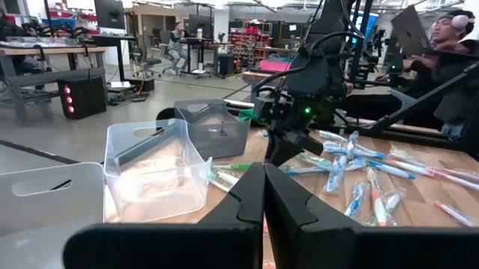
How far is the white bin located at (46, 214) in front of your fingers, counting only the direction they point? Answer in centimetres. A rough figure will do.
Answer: 15
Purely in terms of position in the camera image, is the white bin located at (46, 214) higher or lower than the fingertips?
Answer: Lower.
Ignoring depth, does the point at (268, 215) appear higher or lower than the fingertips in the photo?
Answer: Lower.
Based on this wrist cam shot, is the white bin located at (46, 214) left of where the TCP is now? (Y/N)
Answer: Y.
